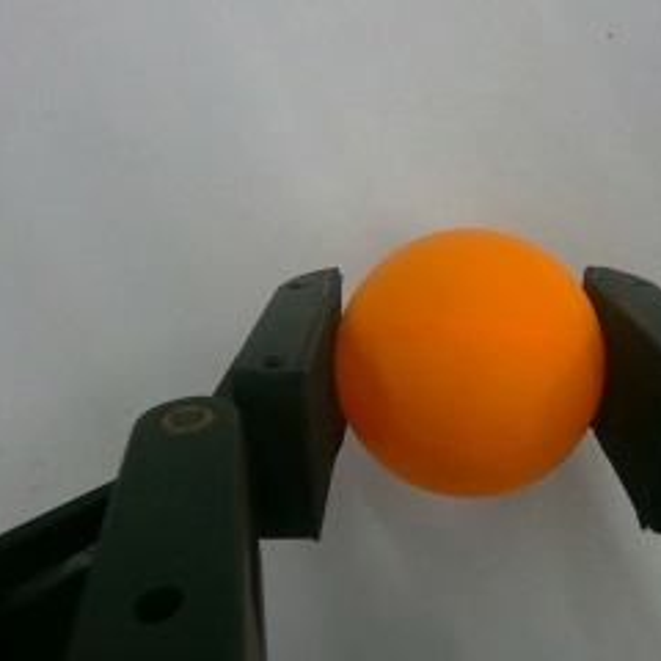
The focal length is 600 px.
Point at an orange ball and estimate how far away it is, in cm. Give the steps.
Pixel: (466, 342)
Endpoints: (337, 362), (604, 362)
Apparent size = 604 - 337 = 267 px
Real size ≈ 4.2 cm
Distance from the camera = focal length × real size / apparent size = 600 × 4.2 / 267 = 9.4 cm
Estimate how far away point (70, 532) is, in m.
0.069
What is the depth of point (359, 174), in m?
0.123
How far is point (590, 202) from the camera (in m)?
0.123
